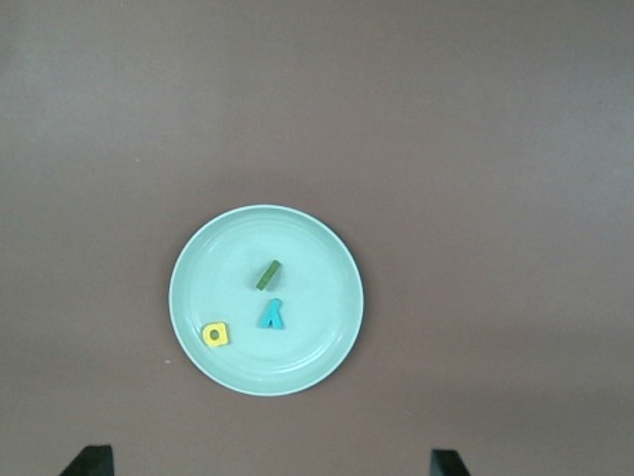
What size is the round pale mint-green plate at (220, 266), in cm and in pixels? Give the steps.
Real size: about 19.7 cm
Edges: (170, 300), (362, 300)
Size in the image = 362 - 170 = 192 px
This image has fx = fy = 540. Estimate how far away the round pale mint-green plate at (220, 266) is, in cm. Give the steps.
Depth = focal length * real size / size in the image = 540 * 19.7 / 192 = 55.4 cm
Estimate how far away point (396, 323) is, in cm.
57.1
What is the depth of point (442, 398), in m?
0.581
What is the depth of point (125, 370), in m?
0.589
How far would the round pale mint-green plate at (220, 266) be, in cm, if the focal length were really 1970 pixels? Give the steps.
Depth = focal length * real size / size in the image = 1970 * 19.7 / 192 = 202.1 cm
